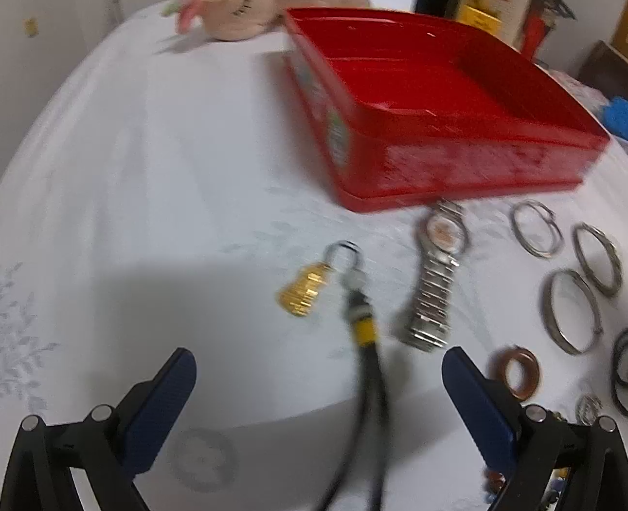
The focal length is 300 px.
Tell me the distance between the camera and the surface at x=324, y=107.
I'd say 0.161 meters.
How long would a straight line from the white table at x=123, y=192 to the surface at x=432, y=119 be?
Just about 0.199 meters.
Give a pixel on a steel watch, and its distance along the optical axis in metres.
x=435, y=280, 0.147 meters
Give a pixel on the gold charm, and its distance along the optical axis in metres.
x=303, y=290, 0.144 meters
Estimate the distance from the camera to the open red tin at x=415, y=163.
I'd say 0.141 meters.
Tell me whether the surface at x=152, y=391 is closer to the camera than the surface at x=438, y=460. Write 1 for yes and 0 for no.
1
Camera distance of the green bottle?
I can't see the green bottle here.
